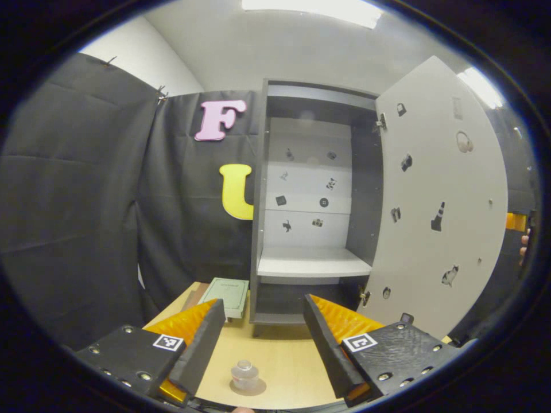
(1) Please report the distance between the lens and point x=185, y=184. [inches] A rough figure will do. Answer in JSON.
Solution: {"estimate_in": 36}
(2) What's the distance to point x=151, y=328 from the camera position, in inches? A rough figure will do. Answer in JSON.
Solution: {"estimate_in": 3}
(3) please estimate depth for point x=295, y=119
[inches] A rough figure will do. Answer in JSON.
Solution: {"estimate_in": 30}
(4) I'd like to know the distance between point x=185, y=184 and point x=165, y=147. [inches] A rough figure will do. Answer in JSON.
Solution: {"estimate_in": 13}
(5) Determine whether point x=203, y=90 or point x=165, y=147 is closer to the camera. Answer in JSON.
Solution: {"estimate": "point x=165, y=147"}
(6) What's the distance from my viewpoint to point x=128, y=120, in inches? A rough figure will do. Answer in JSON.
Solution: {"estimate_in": 27}
